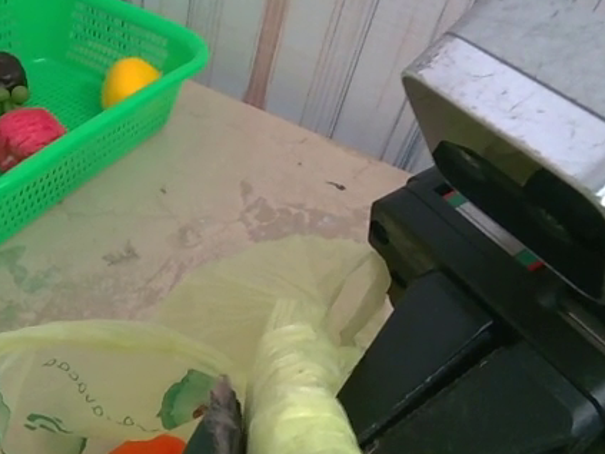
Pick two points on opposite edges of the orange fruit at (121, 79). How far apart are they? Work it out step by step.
Physical size ≈ 6.0 cm
Opposite edges: (102, 91), (149, 63)
Size in the image = √((149 − 102)² + (91 − 63)²) = 55 px
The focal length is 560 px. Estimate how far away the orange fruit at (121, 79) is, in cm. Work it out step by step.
Depth = focal length × physical size / size in the image = 560 × 6.0 / 55 = 61.1 cm
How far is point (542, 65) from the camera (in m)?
0.083
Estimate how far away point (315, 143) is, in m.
0.681
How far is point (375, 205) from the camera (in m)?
0.148
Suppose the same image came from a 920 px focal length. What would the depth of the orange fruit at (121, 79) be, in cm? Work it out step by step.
Depth = focal length × physical size / size in the image = 920 × 6.0 / 55 = 100.4 cm
